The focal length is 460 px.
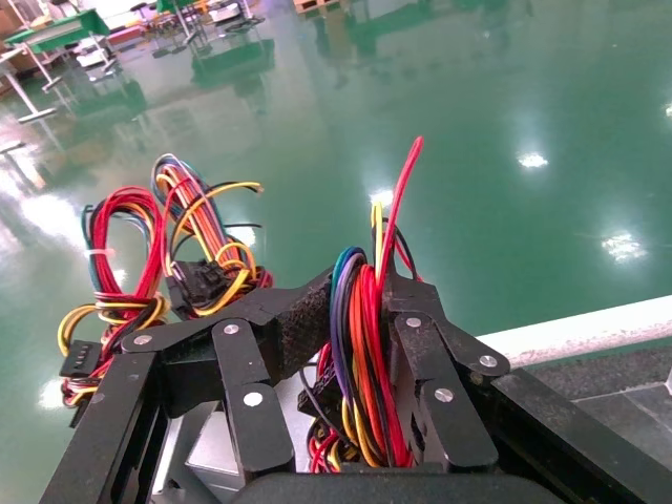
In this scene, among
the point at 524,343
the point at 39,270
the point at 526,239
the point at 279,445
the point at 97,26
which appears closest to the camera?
the point at 279,445

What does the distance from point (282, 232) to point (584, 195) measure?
48.57 inches

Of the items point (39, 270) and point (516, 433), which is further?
point (39, 270)

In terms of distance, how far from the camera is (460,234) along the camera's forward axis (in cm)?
175.2

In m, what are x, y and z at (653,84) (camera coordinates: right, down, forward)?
(1.482, -0.781, 2.126)

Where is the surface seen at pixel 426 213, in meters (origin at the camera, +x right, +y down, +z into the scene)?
(0.374, -0.157, 1.894)

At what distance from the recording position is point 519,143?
2071 mm

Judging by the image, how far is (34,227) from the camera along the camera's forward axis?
2690 millimetres

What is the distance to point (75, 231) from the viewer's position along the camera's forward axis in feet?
8.29

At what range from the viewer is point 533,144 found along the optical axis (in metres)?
2.03

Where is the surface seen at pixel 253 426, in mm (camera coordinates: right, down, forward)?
(-15, 32, 82)

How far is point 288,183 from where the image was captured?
7.767 ft

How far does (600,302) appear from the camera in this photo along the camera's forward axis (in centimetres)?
137.7

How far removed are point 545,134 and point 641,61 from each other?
0.78 metres

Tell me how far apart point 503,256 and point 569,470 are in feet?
5.35

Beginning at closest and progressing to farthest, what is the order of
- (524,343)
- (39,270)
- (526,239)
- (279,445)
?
(279,445), (524,343), (526,239), (39,270)

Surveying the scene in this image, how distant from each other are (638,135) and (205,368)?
225.2 cm

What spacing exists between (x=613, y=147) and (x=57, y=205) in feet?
9.99

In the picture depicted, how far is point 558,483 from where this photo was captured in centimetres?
8.3

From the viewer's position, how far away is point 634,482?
7.1 cm

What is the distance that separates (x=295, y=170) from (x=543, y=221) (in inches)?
50.19

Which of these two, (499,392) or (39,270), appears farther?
(39,270)

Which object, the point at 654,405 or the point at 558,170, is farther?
the point at 558,170
